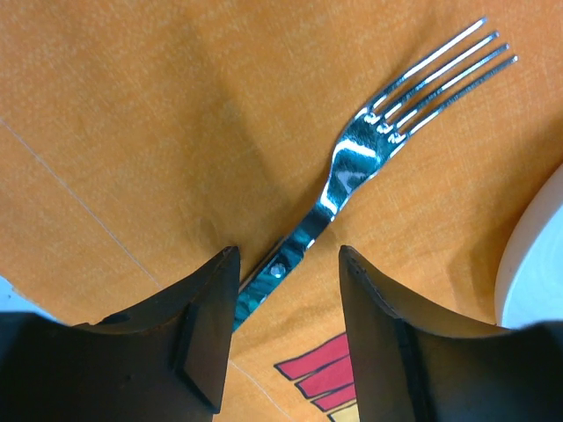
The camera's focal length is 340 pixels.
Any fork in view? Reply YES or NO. YES.
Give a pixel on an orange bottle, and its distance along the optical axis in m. No orange bottle visible.
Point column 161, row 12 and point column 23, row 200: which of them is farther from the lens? point column 23, row 200
